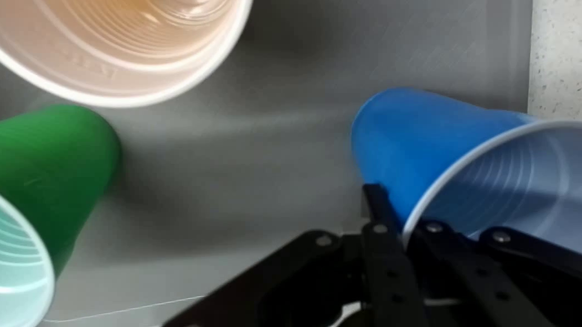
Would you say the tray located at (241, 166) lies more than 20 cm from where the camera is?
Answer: Yes.
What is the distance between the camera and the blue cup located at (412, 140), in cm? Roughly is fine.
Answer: 16
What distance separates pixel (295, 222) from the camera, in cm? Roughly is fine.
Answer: 30
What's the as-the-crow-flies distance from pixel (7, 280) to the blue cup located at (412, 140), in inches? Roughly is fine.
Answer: 8
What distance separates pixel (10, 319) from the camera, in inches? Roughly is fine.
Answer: 7
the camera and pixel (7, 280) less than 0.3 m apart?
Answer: Yes.
